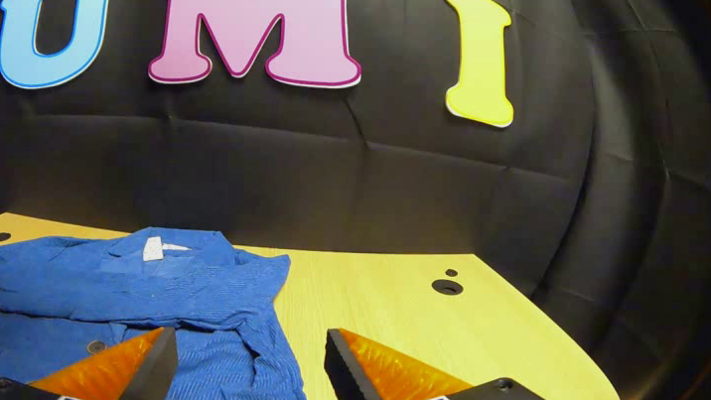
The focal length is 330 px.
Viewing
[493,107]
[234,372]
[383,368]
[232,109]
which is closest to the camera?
[383,368]

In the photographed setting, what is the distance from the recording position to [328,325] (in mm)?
357

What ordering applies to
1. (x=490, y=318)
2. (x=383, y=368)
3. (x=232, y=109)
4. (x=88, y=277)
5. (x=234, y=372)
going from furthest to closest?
(x=232, y=109), (x=490, y=318), (x=88, y=277), (x=234, y=372), (x=383, y=368)

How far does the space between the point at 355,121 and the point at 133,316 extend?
1.475 feet

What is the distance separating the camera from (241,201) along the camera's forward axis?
54.0 centimetres

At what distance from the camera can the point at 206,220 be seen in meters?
0.546

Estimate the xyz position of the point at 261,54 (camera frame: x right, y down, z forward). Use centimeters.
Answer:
(-13.1, -26.3, 44.3)

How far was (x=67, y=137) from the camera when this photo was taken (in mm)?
423

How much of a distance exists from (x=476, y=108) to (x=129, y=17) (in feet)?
2.129

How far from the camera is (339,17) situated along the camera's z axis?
446 mm

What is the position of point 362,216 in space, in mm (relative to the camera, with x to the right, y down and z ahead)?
(14, 34, 583)

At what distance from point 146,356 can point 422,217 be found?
552mm

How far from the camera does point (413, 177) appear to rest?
1.862 feet

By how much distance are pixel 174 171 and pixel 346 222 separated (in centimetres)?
32.9

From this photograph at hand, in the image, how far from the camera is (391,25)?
47.1 centimetres

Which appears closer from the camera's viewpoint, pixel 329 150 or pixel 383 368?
pixel 383 368

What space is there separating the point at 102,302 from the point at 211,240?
26.3 centimetres

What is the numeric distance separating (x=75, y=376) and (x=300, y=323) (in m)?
0.309

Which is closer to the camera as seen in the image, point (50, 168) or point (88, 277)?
point (88, 277)

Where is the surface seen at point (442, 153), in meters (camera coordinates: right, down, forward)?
(0.161, -0.091, 0.560)

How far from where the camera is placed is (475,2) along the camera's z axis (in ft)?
1.624

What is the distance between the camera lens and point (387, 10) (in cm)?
46.3

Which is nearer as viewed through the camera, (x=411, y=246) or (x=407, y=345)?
(x=407, y=345)
